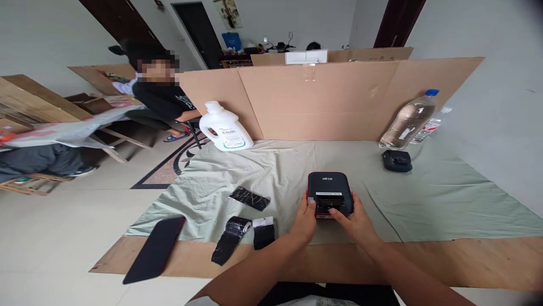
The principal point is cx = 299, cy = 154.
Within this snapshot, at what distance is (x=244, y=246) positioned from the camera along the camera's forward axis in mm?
359

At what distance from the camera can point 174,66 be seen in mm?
1116

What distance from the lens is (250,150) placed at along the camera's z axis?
2.257 ft

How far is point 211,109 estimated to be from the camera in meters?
0.51

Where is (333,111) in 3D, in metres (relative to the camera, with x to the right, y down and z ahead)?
(0.149, -0.251, 0.587)

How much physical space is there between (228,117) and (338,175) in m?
0.52

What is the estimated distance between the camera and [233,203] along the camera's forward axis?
456 millimetres

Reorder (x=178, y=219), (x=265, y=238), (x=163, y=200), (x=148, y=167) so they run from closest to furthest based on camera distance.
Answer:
(x=265, y=238) → (x=178, y=219) → (x=163, y=200) → (x=148, y=167)

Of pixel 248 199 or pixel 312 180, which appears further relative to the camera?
pixel 248 199

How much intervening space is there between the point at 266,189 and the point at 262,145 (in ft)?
1.11

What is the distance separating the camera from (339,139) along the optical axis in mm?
717

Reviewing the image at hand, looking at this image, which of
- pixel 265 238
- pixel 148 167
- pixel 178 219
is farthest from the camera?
pixel 148 167

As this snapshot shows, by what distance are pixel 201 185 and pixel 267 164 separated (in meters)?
0.28

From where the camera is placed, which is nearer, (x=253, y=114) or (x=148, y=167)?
(x=253, y=114)

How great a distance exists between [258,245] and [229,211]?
0.546ft

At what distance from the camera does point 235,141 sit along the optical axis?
2.088ft

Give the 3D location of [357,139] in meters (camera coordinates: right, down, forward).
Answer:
(0.313, -0.107, 0.715)

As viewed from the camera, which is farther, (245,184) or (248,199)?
(245,184)

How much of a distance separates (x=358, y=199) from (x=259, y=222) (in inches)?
11.54

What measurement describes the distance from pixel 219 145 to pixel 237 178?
0.850ft

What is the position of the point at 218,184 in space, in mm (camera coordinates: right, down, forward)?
(-325, 154, 530)

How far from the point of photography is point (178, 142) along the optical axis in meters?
1.69

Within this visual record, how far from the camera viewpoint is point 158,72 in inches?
40.25
